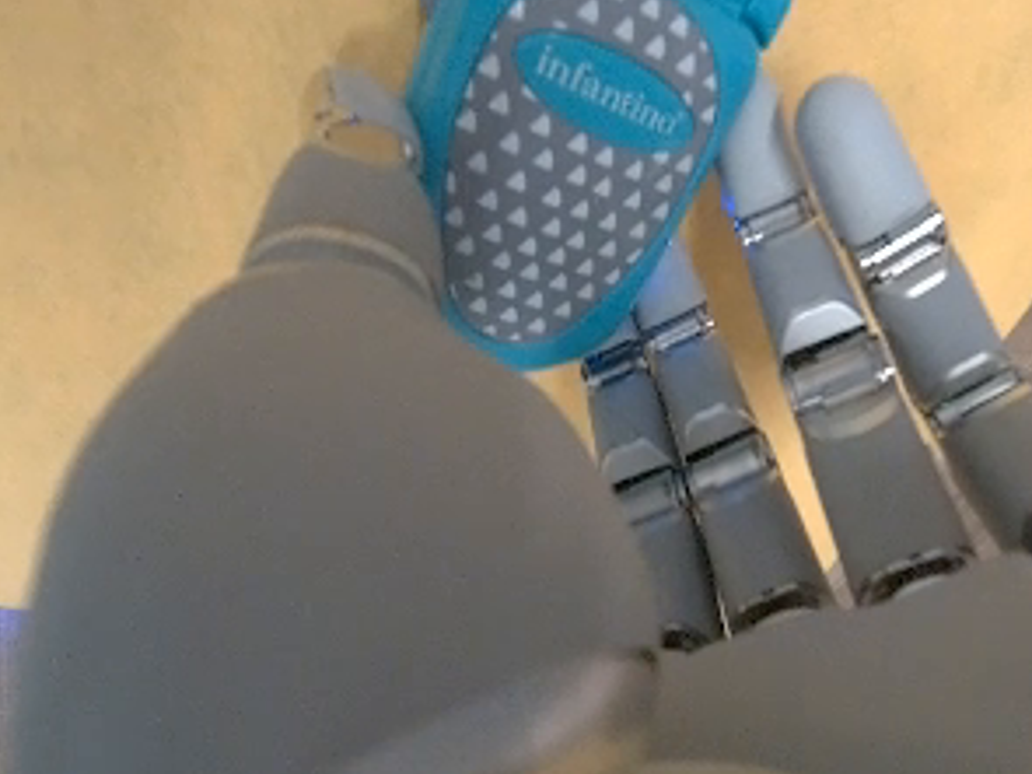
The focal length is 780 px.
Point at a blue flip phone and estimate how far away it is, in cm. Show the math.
Position in the image: (610, 8)
Endpoints: (427, 35), (706, 174)
Apparent size = √((706 − 427)² + (174 − 35)²) = 312 px
Real size ≈ 4.5 cm
Distance = focal length × real size ÷ apparent size = 780 × 4.5 ÷ 312 = 11.2 cm
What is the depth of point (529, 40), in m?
0.107
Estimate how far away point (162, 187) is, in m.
0.152
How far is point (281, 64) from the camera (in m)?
0.142
